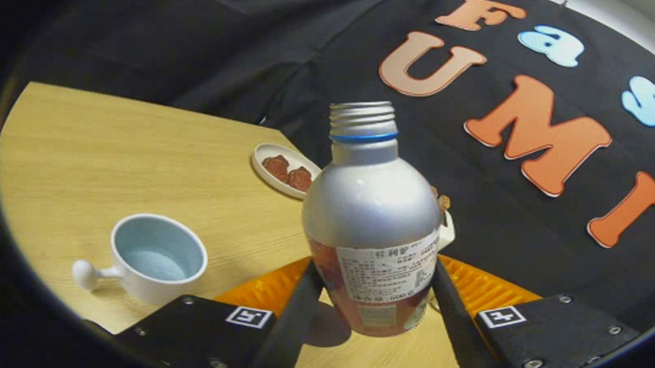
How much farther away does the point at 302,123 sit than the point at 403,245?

The offset in depth of the point at 302,123 relative to the point at 403,245 is 825mm.

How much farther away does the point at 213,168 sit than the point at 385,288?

The offset in depth of the point at 213,168 relative to the point at 385,288 is 342mm.

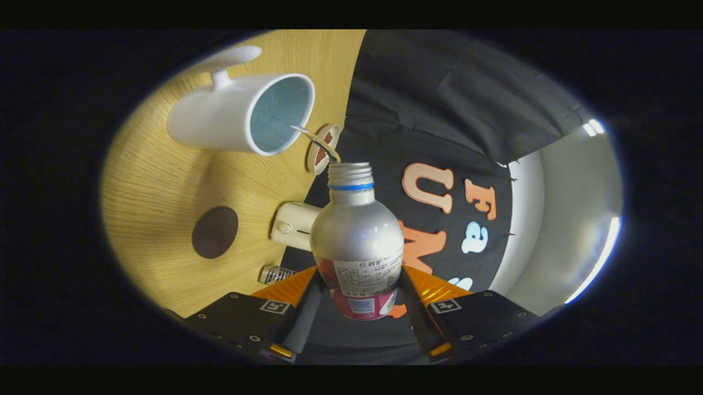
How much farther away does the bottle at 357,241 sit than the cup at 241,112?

The offset in depth of the bottle at 357,241 relative to the cup at 241,112 is 42mm.

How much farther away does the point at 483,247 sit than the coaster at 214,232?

The offset in depth of the point at 483,247 relative to the coaster at 214,232 is 610mm.

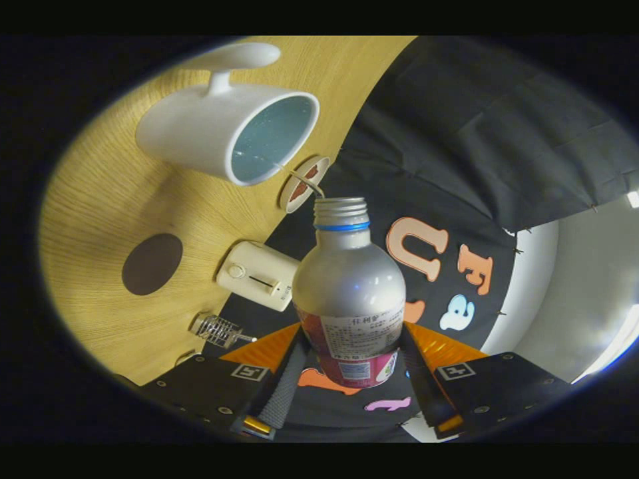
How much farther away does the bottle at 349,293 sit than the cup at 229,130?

The offset in depth of the bottle at 349,293 relative to the cup at 229,130 is 34mm.

